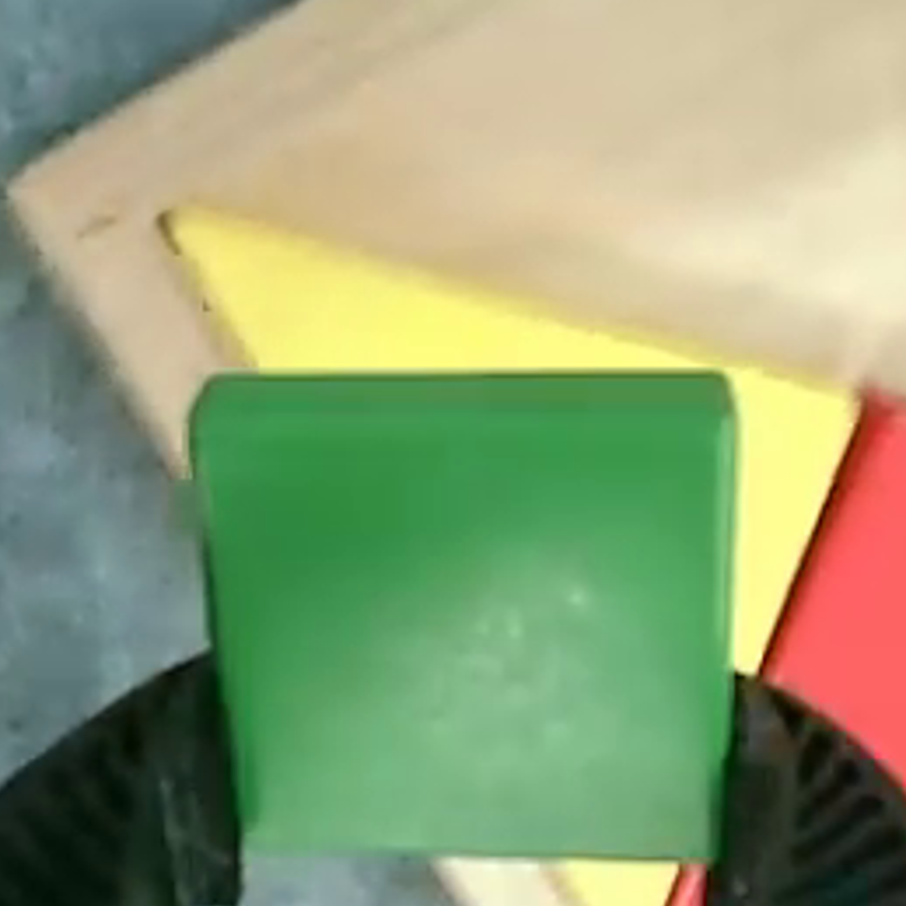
The green square at pixel (466,606) or the yellow triangle at pixel (341,320), farther from camera?
Options: the green square | the yellow triangle
=> the yellow triangle
Width across the green square at pixel (466,606), please.
Options: 36mm | 19mm | 67mm
=> 36mm
